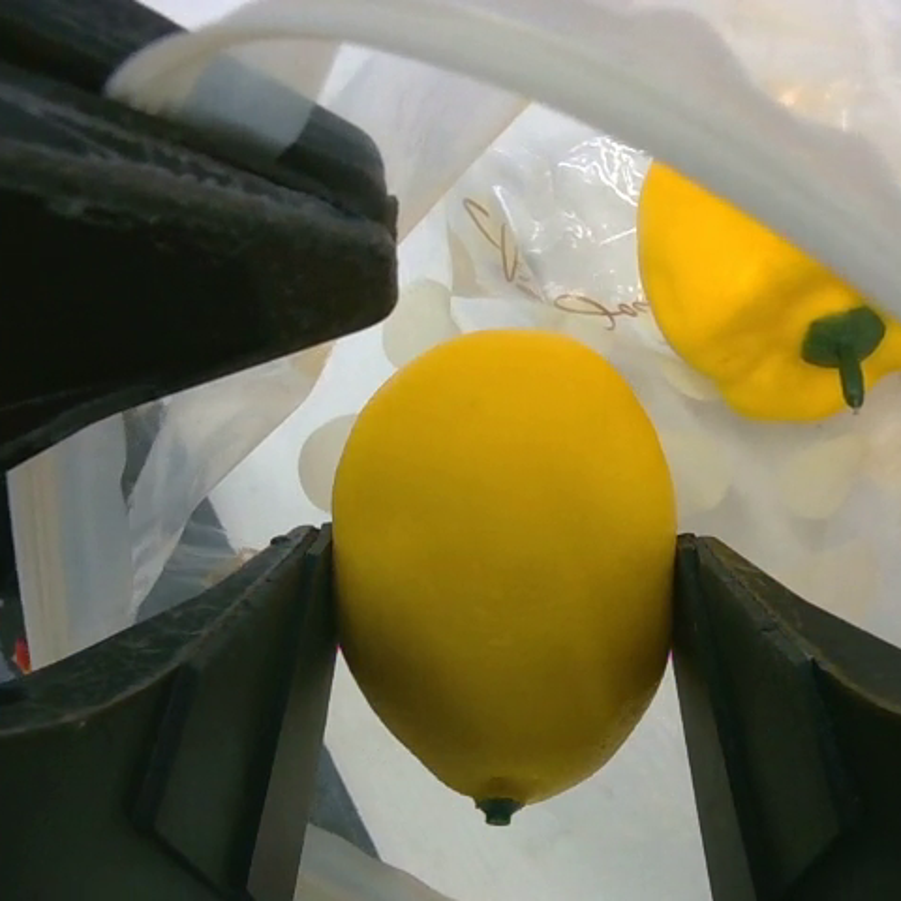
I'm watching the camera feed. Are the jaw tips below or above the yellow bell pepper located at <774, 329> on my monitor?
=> Below
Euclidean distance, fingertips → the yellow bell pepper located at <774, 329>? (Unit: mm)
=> 94 mm
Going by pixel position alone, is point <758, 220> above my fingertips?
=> Yes
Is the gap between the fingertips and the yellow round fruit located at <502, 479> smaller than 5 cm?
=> Yes
